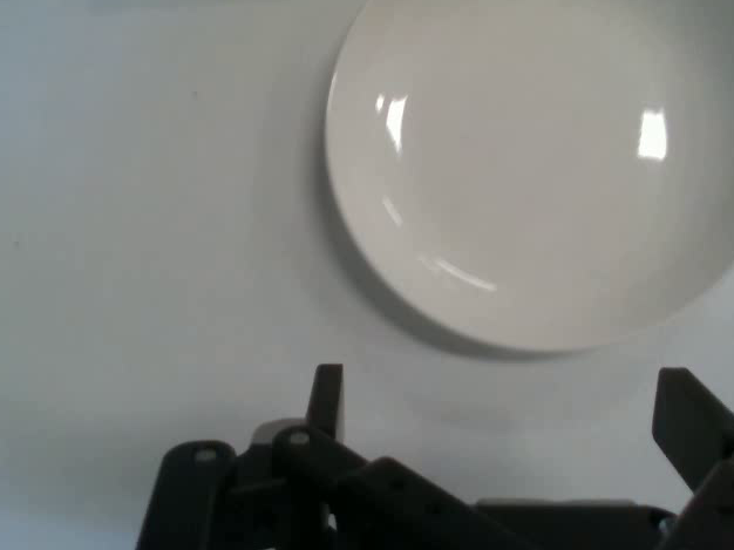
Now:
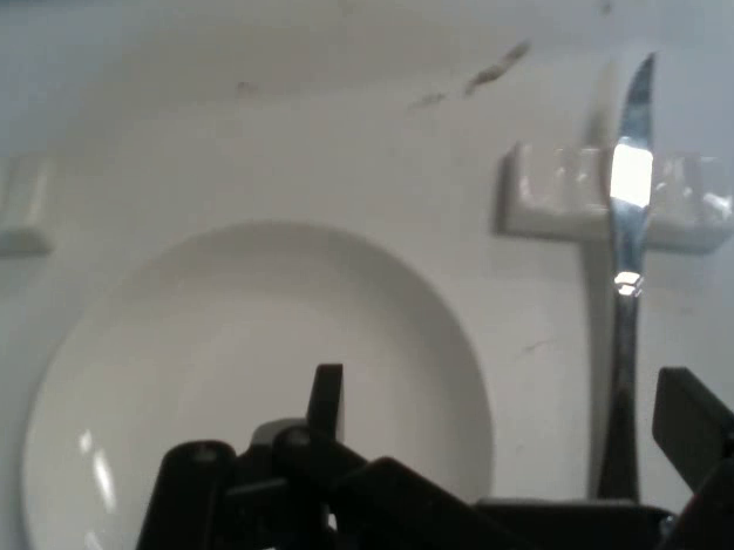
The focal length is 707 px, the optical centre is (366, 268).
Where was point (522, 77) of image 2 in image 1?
out of view
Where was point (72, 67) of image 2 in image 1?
out of view
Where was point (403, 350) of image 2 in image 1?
[670, 58]
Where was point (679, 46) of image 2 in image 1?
out of view
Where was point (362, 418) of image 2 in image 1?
[621, 129]
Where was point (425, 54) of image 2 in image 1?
out of view
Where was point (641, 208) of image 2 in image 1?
out of view
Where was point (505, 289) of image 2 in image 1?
out of view
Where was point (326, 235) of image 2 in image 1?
out of view
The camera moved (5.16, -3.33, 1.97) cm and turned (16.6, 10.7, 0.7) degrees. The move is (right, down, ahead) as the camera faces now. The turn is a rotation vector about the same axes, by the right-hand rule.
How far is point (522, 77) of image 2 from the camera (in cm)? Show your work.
In image 1: out of view, so can't triangulate
Depth ≈ 37.8 cm
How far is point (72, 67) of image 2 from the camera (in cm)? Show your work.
In image 1: out of view, so can't triangulate
Depth ≈ 36.6 cm
